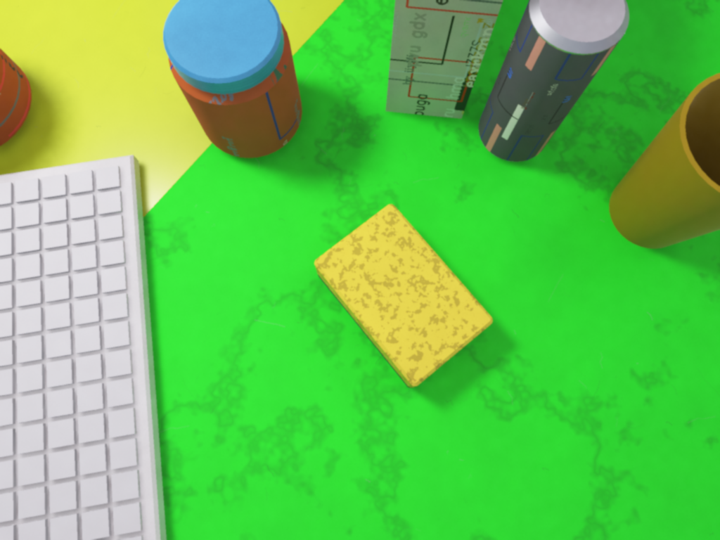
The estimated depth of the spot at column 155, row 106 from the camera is 41.5 centimetres.
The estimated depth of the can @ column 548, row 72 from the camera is 29.8 centimetres.
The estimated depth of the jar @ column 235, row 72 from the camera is 31.1 centimetres.
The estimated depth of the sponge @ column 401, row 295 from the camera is 34.5 centimetres.
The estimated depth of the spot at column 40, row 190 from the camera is 38.2 centimetres.
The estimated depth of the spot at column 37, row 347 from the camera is 35.2 centimetres.
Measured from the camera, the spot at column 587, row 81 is 31.0 centimetres away.
